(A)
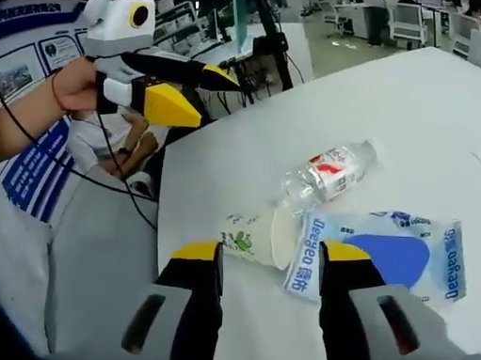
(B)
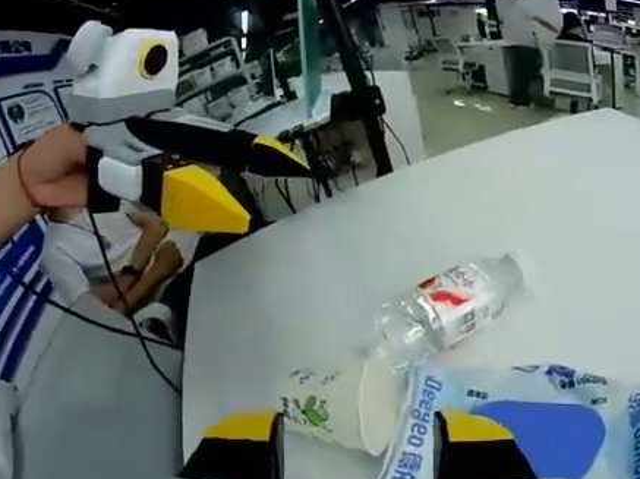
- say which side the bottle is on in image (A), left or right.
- Right.
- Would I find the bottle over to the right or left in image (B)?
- Right.
